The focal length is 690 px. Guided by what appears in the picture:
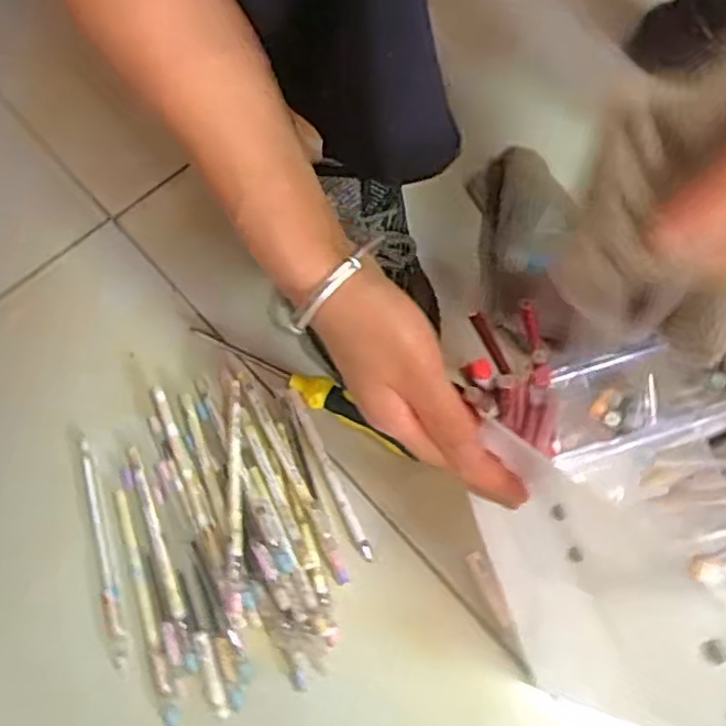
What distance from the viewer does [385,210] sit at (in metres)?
0.471

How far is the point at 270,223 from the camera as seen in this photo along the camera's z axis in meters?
0.311

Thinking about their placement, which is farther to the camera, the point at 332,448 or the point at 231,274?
the point at 231,274

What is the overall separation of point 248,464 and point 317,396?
0.068m

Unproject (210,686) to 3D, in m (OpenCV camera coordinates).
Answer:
(-0.098, 0.208, 0.445)

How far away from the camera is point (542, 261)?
21.49 inches

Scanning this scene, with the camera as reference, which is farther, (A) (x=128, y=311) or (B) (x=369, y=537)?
(A) (x=128, y=311)

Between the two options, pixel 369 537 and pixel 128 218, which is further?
pixel 128 218

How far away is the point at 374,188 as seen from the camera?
0.460m

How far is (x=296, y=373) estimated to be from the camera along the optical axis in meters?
0.514

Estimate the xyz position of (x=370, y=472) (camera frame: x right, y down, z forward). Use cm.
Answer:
(0.5, 7.9, 49.8)

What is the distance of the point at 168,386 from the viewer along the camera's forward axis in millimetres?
503

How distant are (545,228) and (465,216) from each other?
0.068 metres

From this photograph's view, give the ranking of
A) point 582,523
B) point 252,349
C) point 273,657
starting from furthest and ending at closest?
point 252,349 → point 273,657 → point 582,523

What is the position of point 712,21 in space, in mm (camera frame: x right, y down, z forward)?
(279, -273, 555)

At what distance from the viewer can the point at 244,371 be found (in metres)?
0.509

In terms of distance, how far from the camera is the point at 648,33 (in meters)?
0.620

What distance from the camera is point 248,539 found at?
46.1 centimetres

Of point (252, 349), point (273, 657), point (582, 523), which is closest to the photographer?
point (582, 523)

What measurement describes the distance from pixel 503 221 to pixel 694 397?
19.2 centimetres

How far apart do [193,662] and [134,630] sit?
0.146 feet

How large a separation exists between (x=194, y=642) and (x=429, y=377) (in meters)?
0.262

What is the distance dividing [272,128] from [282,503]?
25.6 centimetres
